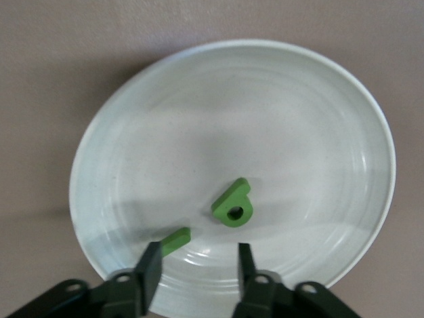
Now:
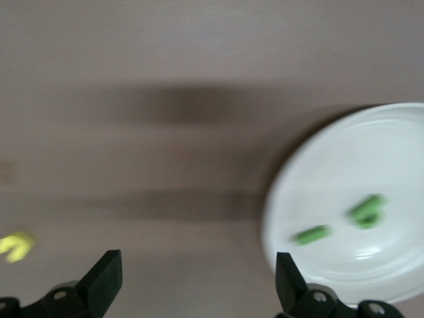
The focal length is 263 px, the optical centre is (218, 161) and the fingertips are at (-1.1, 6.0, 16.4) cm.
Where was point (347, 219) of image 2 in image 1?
[210, 216]
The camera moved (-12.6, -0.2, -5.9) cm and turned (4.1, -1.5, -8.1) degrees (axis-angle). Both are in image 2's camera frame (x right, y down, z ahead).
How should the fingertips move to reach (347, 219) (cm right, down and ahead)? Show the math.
Same point in image 1: (210, 216)
Lens distortion: small
Without the rotation = (210, 216) rotated by (-4.1, 1.5, 8.1) degrees = (208, 235)
Shift in x = 208 - 347 = -139 px
Pixels from centre = 208 - 218 = -10 px
Depth = (focal length * move right - pixels from centre * move ahead) / shift = (263 * (-12.6) - (-10) * (-5.9)) / (-139) = (-3313.8 - 59) / (-139) = -3372.8 / (-139) = 24.3 cm
Right of the camera = (x - centre x) * depth / focal length = (347 - 218) * 24.3 / 263 = 11.9 cm
Down from the camera = (y - centre y) * depth / focal length = (219 - 161) * 24.3 / 263 = 5.4 cm
From the fingertips = (right, down, depth) - fingertips = (11.9, 5.4, 24.3) - (-1.1, 6.0, 16.4) = (13.0, -0.6, 7.9) cm
Would the fingertips close on that exact spot? no
